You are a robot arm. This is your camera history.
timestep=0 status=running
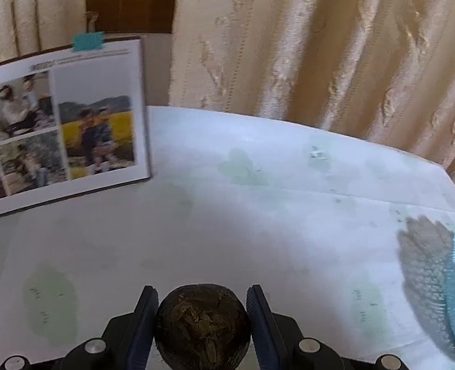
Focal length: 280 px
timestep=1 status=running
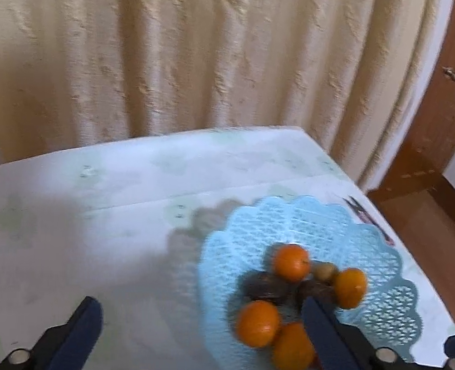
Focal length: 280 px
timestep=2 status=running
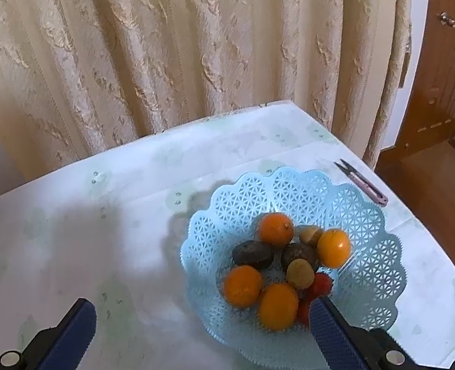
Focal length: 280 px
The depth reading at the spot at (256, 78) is 30.1 inches.
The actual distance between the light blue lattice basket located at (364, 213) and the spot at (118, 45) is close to 22.6 inches.
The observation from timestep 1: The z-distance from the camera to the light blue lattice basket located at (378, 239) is 10.3 inches.
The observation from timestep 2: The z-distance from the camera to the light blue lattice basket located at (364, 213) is 10.9 inches.
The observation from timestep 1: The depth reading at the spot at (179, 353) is 7.8 inches.
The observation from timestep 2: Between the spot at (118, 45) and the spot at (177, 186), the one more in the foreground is the spot at (177, 186).
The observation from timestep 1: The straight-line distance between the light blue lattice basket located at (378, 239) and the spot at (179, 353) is 8.9 inches.
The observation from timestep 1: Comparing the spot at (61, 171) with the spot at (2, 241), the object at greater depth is the spot at (61, 171).
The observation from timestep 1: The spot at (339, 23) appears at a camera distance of 23.5 inches.
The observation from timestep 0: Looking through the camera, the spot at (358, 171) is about 14.6 inches away.
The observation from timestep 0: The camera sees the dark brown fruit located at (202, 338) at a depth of 3.6 inches.
